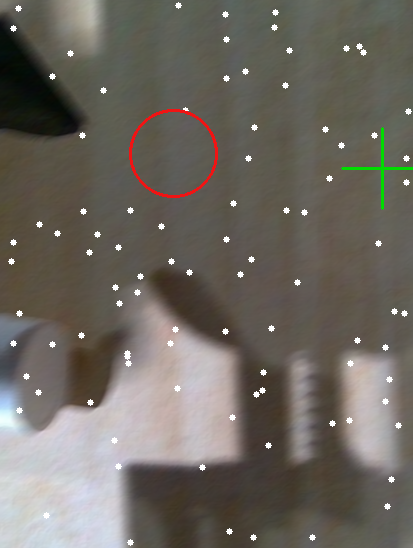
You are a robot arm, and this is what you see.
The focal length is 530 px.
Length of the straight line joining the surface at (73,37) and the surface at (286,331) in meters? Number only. 0.092
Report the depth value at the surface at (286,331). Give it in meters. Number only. 0.121
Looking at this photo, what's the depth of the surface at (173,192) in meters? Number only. 0.129
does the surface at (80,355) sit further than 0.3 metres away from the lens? No
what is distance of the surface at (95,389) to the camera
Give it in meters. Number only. 0.133
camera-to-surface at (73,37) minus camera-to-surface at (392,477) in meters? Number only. 0.022
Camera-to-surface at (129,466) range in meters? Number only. 0.131
